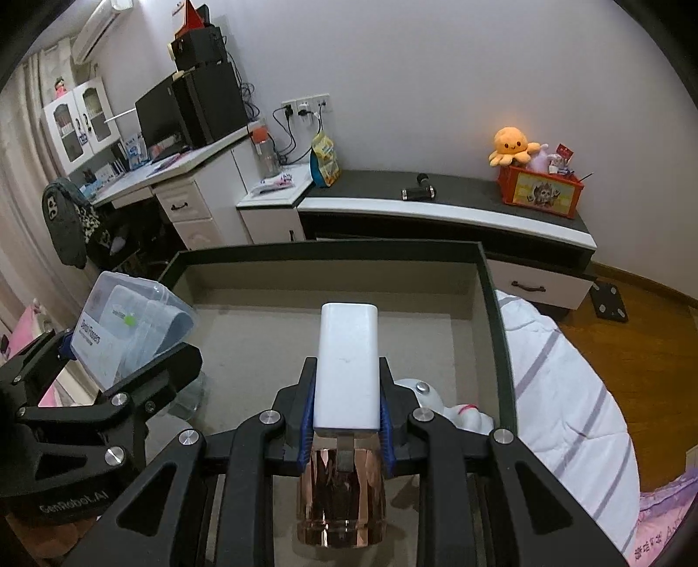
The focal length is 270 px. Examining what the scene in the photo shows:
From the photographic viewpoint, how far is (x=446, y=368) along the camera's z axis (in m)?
0.176

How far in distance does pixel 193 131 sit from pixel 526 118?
1.377 metres

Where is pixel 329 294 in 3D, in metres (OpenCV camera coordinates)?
(-0.013, -0.004, 0.233)

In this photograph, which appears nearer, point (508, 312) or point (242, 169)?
point (508, 312)

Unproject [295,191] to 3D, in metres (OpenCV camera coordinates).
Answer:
(-0.195, -0.438, 1.026)

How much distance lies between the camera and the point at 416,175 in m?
1.052

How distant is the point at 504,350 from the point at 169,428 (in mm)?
215

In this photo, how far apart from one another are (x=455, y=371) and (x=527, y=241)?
84.2 cm

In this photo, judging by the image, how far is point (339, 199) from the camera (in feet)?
3.250

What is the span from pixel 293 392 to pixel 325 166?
3.682 feet

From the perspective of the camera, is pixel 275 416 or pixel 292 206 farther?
pixel 292 206

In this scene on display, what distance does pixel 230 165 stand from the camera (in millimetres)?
979

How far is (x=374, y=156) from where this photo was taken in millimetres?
1093

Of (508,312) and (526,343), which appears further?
(508,312)

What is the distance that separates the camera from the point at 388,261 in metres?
0.204

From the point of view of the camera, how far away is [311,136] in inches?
42.75

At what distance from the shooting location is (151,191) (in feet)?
2.967

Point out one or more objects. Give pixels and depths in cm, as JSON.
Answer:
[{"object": "white block", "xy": [348, 371], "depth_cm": 9.6}, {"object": "copper cup", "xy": [343, 502], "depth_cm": 8.3}, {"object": "tray", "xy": [493, 314], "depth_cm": 14.4}]
